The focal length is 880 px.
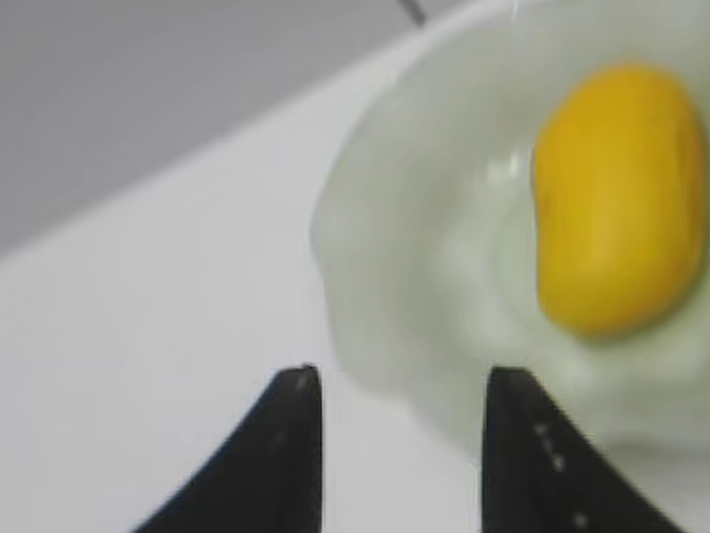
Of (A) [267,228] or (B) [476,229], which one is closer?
(B) [476,229]

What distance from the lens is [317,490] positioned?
0.11m

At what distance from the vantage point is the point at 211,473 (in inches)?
3.59

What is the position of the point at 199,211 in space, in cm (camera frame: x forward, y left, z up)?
(48.8, 8.6, 3.0)

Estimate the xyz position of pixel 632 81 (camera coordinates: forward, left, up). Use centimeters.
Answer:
(32.9, -10.6, 7.1)

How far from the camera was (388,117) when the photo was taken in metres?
0.38

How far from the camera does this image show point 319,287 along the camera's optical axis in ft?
1.39

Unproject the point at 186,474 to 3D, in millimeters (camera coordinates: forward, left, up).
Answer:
(409, 76, -93)

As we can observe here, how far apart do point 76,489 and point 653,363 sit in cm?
27.7

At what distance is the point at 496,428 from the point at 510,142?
298mm

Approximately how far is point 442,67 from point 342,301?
11.3 centimetres

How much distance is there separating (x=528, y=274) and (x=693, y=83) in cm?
10.1

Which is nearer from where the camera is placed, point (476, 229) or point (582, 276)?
point (582, 276)

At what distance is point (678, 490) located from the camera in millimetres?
307

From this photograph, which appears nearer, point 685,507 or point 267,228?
point 685,507

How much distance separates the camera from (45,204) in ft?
1.71

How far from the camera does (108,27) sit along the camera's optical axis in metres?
0.43

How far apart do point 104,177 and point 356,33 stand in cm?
16.9

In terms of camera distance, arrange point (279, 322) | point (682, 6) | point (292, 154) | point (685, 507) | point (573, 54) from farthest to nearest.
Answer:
1. point (292, 154)
2. point (279, 322)
3. point (573, 54)
4. point (682, 6)
5. point (685, 507)

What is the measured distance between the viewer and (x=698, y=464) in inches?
12.10

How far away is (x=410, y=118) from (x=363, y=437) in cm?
13.7

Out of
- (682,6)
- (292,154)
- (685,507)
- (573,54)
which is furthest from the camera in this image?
(292,154)

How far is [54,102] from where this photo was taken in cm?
45.8
